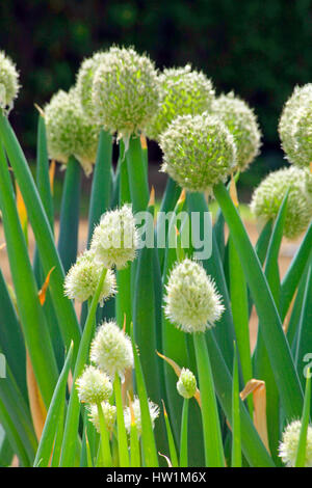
What depth would a depth sensor at the camera report for the spot at pixel (303, 144)?
=> around 78.8 cm
Estimate the camera's range to the green hollow stem at (263, 310).
=> around 75.0 cm
What's the depth to the spot at pixel (240, 129)?
=> around 95.4 cm
